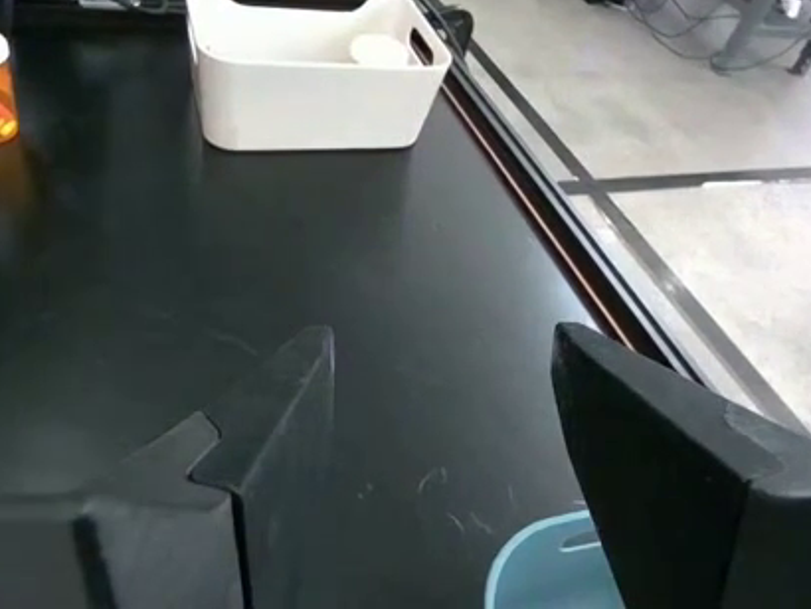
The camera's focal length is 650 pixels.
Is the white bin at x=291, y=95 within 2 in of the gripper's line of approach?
No
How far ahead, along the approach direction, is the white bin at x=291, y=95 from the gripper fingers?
380 mm
